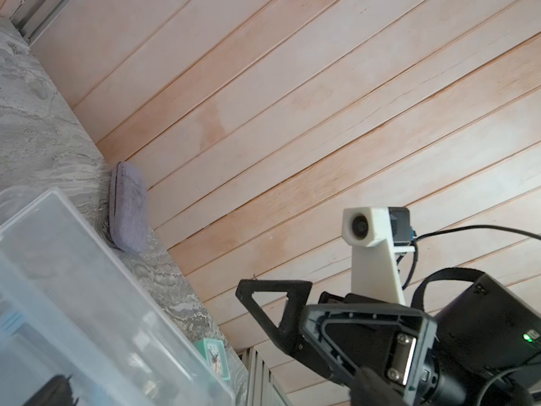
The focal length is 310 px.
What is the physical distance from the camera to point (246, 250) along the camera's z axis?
626 mm

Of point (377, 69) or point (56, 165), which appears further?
point (377, 69)

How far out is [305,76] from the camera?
522 mm

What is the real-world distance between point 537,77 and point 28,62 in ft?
2.45

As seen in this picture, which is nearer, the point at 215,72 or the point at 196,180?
the point at 215,72

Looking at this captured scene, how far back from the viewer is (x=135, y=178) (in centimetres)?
48.1

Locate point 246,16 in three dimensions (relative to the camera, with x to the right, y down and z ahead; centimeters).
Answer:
(-4.2, -26.9, 48.9)

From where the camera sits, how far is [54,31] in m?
0.48

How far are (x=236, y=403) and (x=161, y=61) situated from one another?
0.57 metres

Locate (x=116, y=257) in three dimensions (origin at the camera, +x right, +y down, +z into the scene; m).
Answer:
(-0.223, 0.073, 0.412)

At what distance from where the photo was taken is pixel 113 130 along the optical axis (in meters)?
0.54

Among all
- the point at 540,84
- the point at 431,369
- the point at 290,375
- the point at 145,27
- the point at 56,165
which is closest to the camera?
the point at 431,369

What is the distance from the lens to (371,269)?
26.8cm

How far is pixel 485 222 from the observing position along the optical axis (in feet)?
1.99

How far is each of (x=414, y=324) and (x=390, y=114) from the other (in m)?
0.40

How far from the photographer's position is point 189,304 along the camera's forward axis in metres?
0.54

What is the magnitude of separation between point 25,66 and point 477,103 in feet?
2.23

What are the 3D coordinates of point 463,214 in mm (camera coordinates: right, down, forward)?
(317, 20, 602)

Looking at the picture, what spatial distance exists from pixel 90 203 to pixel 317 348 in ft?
1.21

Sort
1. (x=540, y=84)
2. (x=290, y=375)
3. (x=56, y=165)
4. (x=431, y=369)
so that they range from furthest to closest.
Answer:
(x=290, y=375) > (x=540, y=84) > (x=56, y=165) > (x=431, y=369)

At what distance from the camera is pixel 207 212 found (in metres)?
0.60

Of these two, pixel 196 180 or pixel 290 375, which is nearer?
pixel 196 180

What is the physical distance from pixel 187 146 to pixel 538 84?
1.748ft
